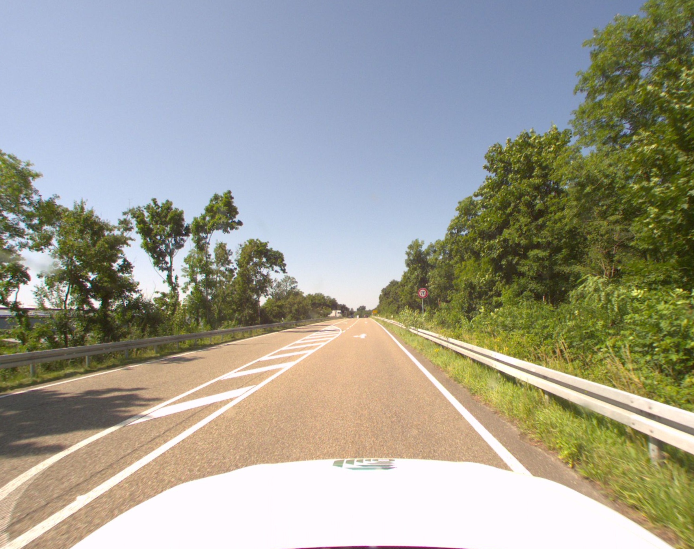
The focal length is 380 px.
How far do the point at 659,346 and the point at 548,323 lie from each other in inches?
345

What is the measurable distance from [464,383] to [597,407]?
3721 mm

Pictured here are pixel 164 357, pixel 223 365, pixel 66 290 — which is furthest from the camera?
pixel 66 290

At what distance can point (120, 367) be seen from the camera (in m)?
12.2

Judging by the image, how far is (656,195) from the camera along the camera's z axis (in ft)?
25.5

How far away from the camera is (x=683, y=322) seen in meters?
6.47

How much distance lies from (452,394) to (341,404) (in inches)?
83.9

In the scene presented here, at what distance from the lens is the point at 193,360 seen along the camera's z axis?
1371 centimetres

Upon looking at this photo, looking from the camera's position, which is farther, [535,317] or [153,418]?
[535,317]

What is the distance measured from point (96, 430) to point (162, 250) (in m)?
34.0

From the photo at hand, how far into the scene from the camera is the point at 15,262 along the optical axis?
15425 millimetres

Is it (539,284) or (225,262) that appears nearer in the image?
(539,284)

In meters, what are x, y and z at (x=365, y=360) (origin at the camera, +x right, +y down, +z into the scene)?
(0.63, 2.81, 12.41)

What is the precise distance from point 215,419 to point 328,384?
9.63 ft

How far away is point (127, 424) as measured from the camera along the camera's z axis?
5431mm

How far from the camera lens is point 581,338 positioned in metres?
8.32

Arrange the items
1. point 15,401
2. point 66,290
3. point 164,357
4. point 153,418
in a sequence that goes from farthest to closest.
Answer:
point 66,290 → point 164,357 → point 15,401 → point 153,418

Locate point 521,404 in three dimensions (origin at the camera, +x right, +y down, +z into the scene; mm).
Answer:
(2307, 1699, 4836)

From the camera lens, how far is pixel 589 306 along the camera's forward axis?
9.85 meters

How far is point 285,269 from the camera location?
53.8 meters

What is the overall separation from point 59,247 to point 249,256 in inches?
1137

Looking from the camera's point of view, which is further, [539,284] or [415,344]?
[539,284]

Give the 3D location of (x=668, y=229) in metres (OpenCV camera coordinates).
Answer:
(6.62, -0.89, 7.80)
